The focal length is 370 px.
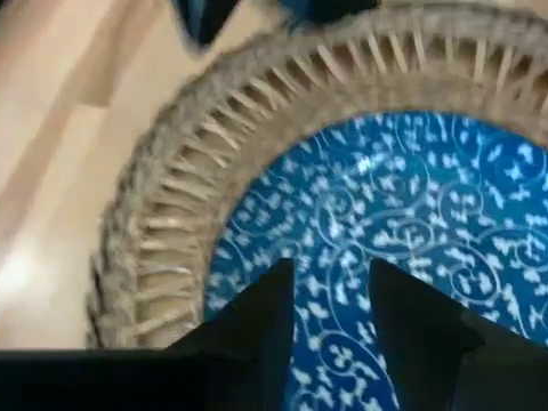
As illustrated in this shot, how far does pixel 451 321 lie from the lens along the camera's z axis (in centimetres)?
6.5

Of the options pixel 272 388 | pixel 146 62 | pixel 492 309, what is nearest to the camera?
pixel 272 388

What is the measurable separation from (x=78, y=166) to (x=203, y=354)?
26.0 centimetres

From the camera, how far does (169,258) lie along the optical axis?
0.720ft

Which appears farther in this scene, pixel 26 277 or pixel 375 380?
pixel 26 277

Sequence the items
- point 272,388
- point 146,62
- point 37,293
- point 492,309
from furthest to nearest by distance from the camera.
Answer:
point 146,62 → point 37,293 → point 492,309 → point 272,388

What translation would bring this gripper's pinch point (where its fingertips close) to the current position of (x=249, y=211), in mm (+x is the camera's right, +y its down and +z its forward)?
(-31, -16, 108)

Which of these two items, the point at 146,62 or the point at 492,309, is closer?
the point at 492,309

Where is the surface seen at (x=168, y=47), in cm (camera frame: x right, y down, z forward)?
(-7.9, -12.0, 28.6)

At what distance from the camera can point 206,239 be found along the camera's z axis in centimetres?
21.8

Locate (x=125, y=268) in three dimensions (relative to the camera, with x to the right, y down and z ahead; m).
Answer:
(-0.086, 0.037, 0.221)

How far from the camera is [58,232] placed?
241mm

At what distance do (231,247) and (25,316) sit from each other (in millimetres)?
128

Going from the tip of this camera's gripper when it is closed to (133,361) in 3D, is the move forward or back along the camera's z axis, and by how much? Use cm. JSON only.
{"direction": "back", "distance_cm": 7.3}

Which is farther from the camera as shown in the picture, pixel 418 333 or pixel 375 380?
pixel 375 380

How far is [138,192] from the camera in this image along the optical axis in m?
0.235

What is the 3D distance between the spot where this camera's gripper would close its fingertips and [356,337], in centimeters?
9.3

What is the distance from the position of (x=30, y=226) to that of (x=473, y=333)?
268 mm

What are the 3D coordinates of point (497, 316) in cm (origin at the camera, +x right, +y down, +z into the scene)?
(11.1, 5.6, 17.6)

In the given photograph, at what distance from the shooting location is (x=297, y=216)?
0.210 metres

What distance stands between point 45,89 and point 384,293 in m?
0.306

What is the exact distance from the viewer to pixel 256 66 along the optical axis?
253 mm

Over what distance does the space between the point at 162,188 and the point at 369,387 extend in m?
0.163

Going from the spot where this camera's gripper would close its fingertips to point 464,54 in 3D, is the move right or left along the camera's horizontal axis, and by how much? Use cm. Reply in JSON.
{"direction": "right", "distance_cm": 10.7}

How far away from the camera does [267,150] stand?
0.230 m

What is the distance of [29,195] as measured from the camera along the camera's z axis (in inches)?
10.18
